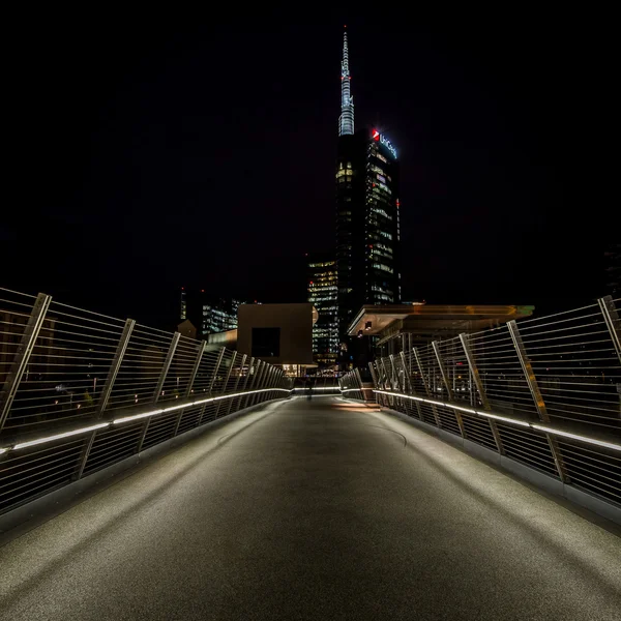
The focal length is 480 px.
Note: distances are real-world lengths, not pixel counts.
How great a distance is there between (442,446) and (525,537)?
15.9 ft

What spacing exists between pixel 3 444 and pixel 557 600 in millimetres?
3972

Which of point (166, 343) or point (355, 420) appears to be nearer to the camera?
point (166, 343)

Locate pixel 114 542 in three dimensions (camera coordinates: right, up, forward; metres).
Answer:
(-1.49, -1.76, 3.66)

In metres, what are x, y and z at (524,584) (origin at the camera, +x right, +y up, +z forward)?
(1.33, -1.70, 2.99)

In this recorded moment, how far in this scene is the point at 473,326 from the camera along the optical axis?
2433 centimetres

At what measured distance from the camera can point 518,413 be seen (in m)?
6.41

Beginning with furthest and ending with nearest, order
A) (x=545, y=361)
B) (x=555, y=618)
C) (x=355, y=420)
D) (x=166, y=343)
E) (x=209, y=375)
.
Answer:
(x=355, y=420), (x=209, y=375), (x=166, y=343), (x=545, y=361), (x=555, y=618)

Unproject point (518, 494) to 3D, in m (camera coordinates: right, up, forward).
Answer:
(2.22, -1.97, 5.16)

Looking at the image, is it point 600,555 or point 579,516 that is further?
point 579,516

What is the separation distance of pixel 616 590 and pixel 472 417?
5.67 m

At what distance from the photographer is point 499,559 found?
3.39 meters

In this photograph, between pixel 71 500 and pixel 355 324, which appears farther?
pixel 355 324

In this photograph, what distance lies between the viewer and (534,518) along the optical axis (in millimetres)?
4332

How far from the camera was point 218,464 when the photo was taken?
267 inches

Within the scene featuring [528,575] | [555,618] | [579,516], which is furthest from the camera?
[579,516]

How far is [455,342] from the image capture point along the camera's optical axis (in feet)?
29.2

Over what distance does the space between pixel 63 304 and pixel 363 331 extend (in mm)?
26983

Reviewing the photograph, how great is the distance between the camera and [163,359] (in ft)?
24.8

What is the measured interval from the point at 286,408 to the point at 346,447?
41.4 feet

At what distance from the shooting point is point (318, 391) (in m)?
51.5

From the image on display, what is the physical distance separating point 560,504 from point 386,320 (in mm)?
23402

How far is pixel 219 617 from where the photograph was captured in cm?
257
